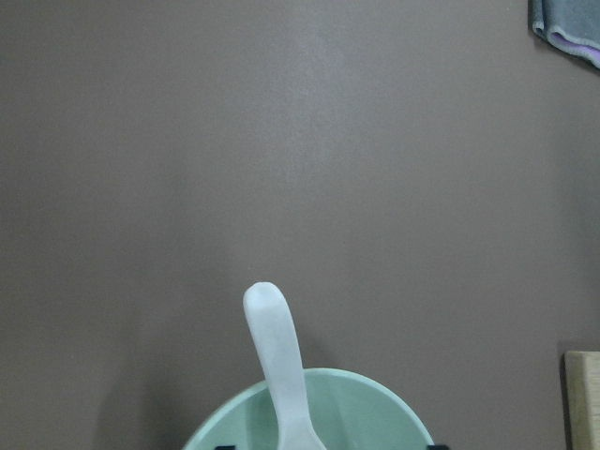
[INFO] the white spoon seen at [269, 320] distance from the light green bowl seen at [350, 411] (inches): 2.8
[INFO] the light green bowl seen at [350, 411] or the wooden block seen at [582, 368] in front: light green bowl
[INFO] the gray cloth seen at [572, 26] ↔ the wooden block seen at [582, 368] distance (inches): 11.3
